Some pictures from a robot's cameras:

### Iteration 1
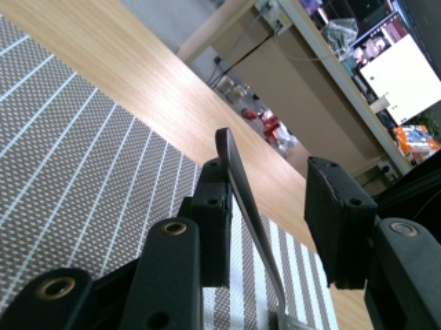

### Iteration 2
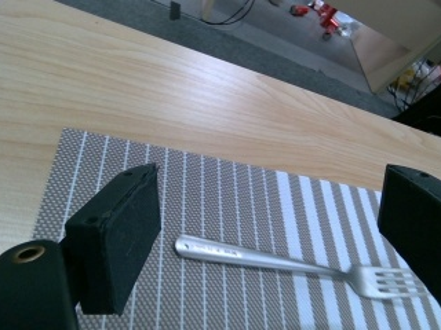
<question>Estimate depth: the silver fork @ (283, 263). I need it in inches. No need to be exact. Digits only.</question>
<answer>8</answer>
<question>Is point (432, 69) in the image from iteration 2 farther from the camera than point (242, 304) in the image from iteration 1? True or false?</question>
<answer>True.</answer>
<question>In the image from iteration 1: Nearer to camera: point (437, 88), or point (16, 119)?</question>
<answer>point (16, 119)</answer>
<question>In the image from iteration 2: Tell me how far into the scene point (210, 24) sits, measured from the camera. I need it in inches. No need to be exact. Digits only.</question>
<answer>61</answer>
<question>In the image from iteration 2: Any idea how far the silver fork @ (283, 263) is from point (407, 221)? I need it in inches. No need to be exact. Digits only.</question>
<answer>5</answer>
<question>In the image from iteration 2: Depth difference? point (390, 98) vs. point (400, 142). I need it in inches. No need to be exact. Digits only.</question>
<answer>63</answer>
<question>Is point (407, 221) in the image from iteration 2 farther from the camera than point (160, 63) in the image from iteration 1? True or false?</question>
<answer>False.</answer>
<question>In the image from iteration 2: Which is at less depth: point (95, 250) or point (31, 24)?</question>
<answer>point (95, 250)</answer>
